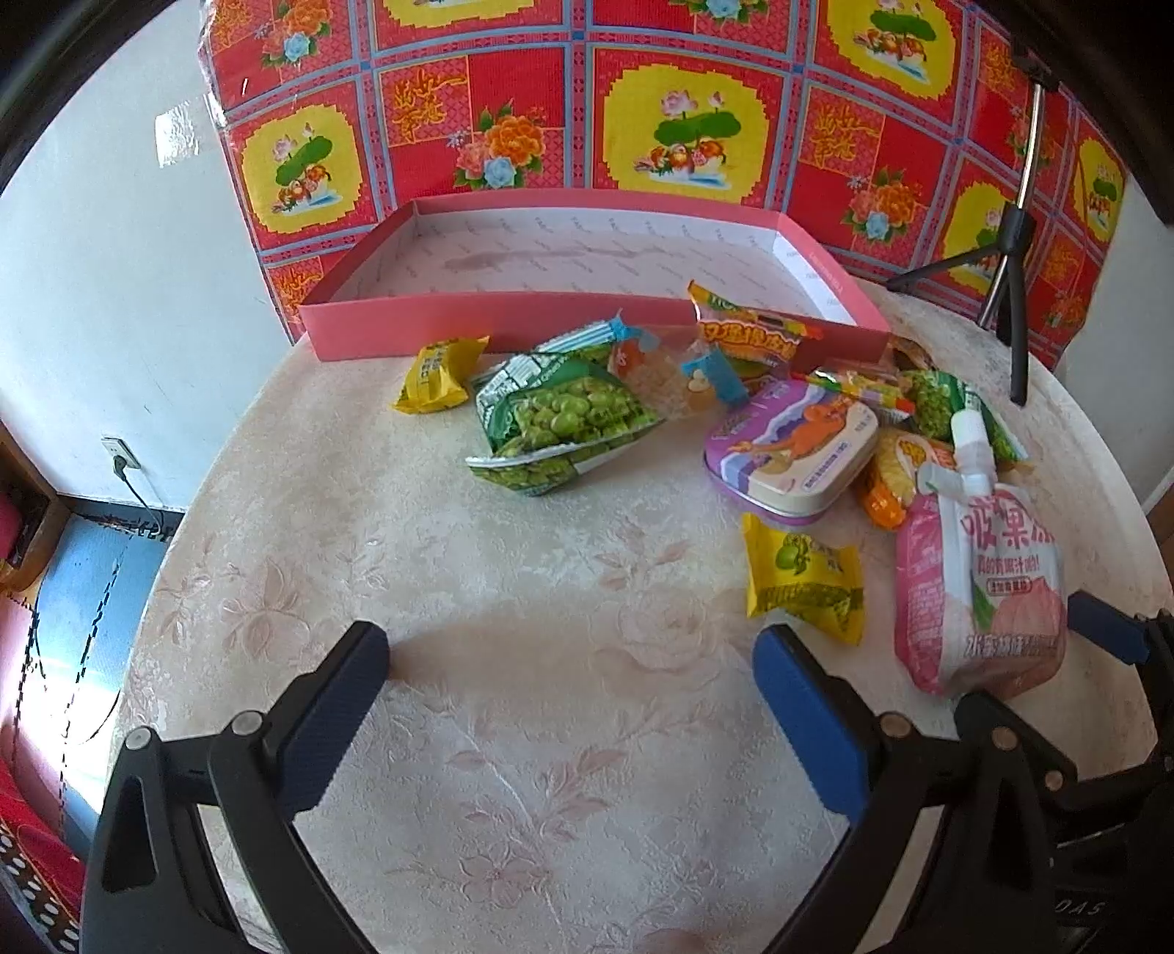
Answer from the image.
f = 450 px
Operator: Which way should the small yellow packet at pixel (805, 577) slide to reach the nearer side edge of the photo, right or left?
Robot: right
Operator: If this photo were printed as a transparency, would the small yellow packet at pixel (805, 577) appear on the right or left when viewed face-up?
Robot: right
